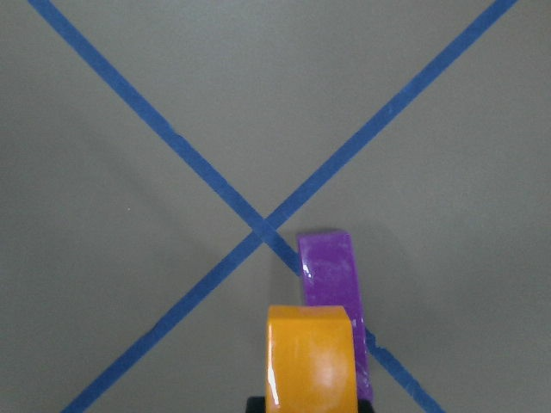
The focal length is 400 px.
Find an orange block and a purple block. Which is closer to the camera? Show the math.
Orange block: pixel (311, 370), depth ≈ 15.3 cm
Purple block: pixel (330, 274), depth ≈ 22.3 cm
Depths: 15.3 < 22.3
Answer: orange block
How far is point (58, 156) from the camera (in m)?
0.248
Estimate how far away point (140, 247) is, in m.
0.251
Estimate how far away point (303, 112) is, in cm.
25.0
